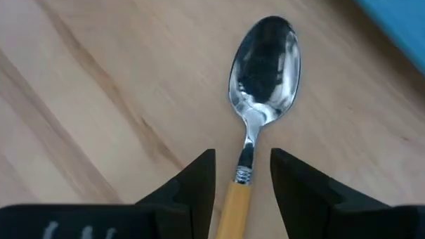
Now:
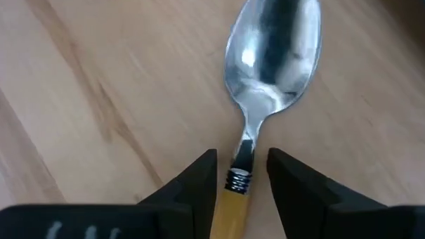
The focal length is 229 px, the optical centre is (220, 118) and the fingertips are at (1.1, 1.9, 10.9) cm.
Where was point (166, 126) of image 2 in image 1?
[195, 142]
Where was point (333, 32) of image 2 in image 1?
[317, 55]
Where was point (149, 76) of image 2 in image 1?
[178, 106]
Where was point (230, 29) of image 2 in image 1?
[233, 62]
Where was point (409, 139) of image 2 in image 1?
[385, 133]
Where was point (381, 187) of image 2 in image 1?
[366, 172]
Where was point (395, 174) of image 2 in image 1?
[376, 161]
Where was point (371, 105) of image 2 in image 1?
[353, 109]
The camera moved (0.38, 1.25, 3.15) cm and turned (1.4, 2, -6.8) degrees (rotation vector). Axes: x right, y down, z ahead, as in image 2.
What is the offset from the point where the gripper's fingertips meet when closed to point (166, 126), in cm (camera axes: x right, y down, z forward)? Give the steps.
Same point in image 1: (195, 142)
Lens distortion: small
Without the rotation = (195, 142) rotated by (-1.4, -2, 6.8) degrees = (184, 144)
Shift in x = 184 - 166 = 18 px
Pixels from centre = 184 - 220 = -36 px
Depth = (focal length · move right - pixels from centre · move ahead) / shift = (229 · 0.38 - (-36) · 3.15) / 18 = (87.02 - (-113.4)) / 18 = 200.42 / 18 = 11.1 cm
Right of the camera = (x - centre x) · depth / focal length = (166 - 220) · 11.1 / 229 = -2.6 cm
Down from the camera = (y - centre y) · depth / focal length = (126 - 118) · 11.1 / 229 = 0.4 cm
From the fingertips = (right, down, depth) - fingertips = (-2.6, 0.4, 11.1) - (1.1, 1.9, 10.9) = (-3.7, -1.5, 0.2) cm
Between the fingers? maybe
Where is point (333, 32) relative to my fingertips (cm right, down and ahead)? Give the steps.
Same point in image 1: (317, 55)
Lens distortion: small
Without the rotation = (317, 55) rotated by (-1.4, -2, 6.8) degrees = (313, 73)
Shift in y = 73 - 32 = 41 px
Pixels from centre = 73 - 118 = -45 px
Depth = (focal length · move down - pixels from centre · move ahead) / shift = (229 · 1.25 - (-45) · 3.15) / 41 = (286.25 - (-141.75)) / 41 = 428 / 41 = 10.4 cm
Right of the camera = (x - centre x) · depth / focal length = (333 - 220) · 10.4 / 229 = 5.1 cm
Down from the camera = (y - centre y) · depth / focal length = (32 - 118) · 10.4 / 229 = -3.9 cm
From the fingertips = (right, down, depth) - fingertips = (5.1, -3.9, 10.4) - (1.1, 1.9, 10.9) = (4.0, -5.8, -0.5) cm
Between the fingers? no
